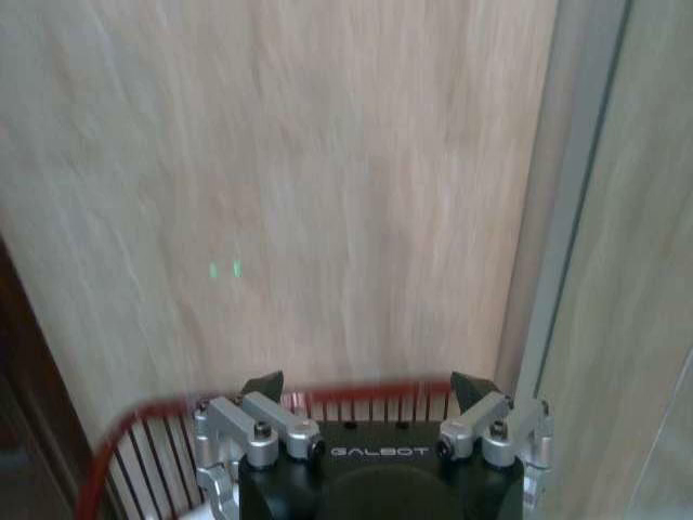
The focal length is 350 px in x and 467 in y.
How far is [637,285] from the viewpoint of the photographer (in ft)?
1.263

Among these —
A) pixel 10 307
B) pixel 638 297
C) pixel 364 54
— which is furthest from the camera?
pixel 638 297

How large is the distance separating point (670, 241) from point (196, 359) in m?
0.520

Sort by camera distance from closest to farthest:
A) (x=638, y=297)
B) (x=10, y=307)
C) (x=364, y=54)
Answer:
(x=364, y=54), (x=10, y=307), (x=638, y=297)

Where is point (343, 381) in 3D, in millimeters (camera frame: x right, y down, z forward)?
(-8, 102, 416)

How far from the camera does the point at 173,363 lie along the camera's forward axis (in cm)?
39.1

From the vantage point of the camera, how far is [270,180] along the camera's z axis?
323 mm

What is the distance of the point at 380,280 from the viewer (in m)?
0.370

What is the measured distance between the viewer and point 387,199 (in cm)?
33.9

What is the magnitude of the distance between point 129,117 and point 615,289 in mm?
496

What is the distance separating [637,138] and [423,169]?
0.196 metres

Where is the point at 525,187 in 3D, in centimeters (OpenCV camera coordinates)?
(17.2, -5.8, 34.5)

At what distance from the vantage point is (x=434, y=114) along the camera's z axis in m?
0.314

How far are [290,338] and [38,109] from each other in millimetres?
266

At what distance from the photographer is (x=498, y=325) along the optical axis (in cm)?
40.1

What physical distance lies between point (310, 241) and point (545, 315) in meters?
0.247

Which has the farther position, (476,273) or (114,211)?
(476,273)

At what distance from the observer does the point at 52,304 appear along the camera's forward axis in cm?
35.4

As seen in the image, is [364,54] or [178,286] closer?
[364,54]

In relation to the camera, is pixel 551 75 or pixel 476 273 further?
pixel 476 273

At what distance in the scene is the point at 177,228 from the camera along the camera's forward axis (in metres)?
0.334

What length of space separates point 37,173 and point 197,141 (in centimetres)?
14.2

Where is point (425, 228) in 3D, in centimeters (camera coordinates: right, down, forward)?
(7.4, -2.9, 35.3)
